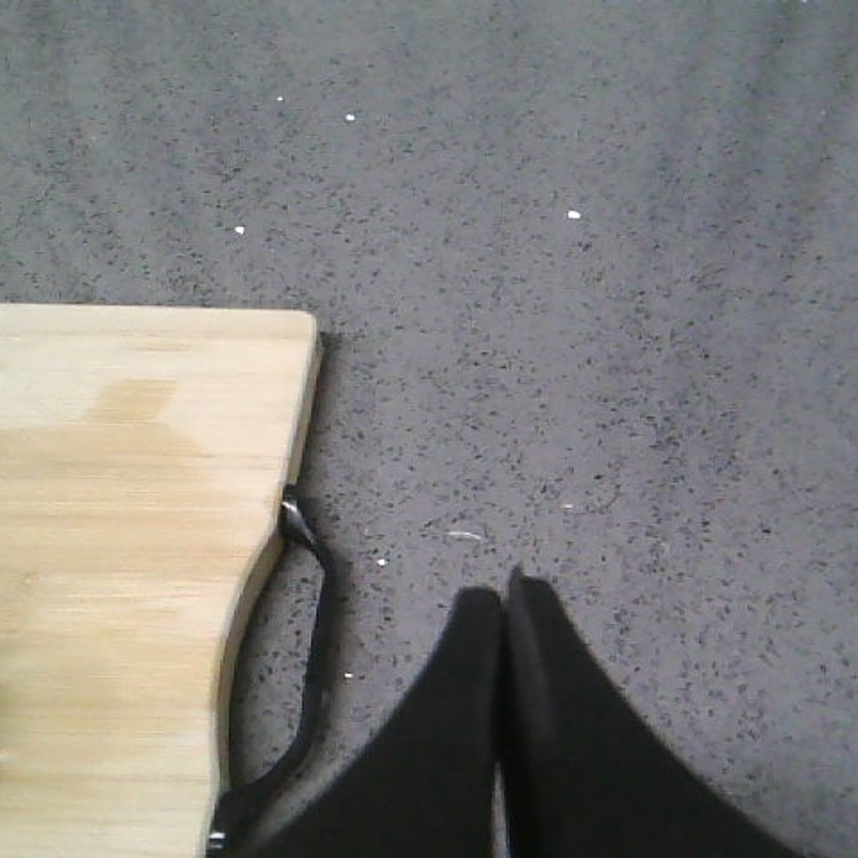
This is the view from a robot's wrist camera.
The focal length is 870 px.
Does the TCP fall short of the cutting board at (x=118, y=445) after 300 millimeters along its heading? Reply YES or NO.

NO

sideways move needed to align with the cutting board (millimeters)? Digits only. Positive means right.

-130

